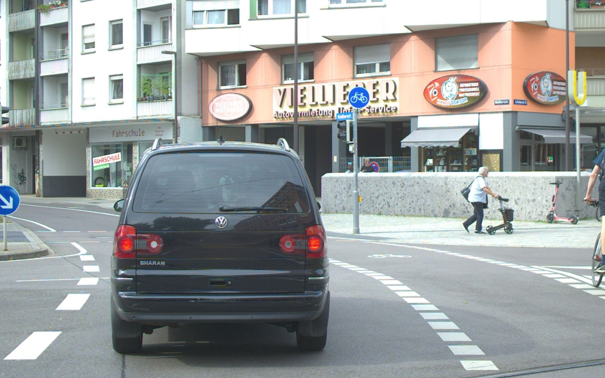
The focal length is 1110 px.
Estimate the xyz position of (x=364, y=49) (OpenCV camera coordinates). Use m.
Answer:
(2.66, -5.90, 47.52)

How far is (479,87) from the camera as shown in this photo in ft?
141

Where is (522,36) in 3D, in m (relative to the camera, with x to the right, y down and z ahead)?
(8.25, -5.70, 41.78)

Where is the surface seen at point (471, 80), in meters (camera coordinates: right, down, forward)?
(6.56, -4.18, 43.24)

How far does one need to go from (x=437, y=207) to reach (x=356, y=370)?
90.5 ft

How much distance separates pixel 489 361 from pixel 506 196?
20127mm

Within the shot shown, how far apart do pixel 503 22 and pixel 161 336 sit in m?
35.3

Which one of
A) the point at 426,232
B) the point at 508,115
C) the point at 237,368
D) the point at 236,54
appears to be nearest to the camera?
the point at 237,368

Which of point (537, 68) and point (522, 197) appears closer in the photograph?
point (522, 197)

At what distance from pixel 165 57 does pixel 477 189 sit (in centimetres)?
2925

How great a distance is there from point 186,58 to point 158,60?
2525 millimetres

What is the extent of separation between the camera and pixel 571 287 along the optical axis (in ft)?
46.8

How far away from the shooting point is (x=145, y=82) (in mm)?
56404

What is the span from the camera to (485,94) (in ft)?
140

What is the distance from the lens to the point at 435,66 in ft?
147

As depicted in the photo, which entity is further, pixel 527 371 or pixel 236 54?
pixel 236 54

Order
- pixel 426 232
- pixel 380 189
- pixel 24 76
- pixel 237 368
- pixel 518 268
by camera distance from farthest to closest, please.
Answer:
pixel 24 76 → pixel 380 189 → pixel 426 232 → pixel 518 268 → pixel 237 368

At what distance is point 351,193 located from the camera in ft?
126

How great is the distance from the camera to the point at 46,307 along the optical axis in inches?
466

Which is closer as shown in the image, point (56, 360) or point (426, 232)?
point (56, 360)

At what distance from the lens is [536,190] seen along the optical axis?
3307 centimetres

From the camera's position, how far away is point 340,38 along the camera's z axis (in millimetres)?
47698

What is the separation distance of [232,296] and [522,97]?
35.2 m
